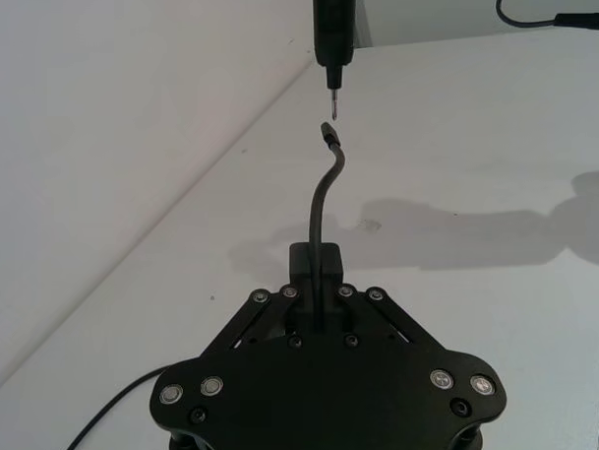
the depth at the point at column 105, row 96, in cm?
The point at column 105, row 96 sits about 47.1 cm away.

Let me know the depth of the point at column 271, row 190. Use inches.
The camera is 20.5 in from the point at column 271, row 190.

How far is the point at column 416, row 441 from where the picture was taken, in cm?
It's roughly 8.7 cm from the lens.

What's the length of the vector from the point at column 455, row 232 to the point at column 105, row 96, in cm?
About 43.4 cm apart.

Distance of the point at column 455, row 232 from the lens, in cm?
38.5 cm.

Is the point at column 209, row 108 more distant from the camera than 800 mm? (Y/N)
N

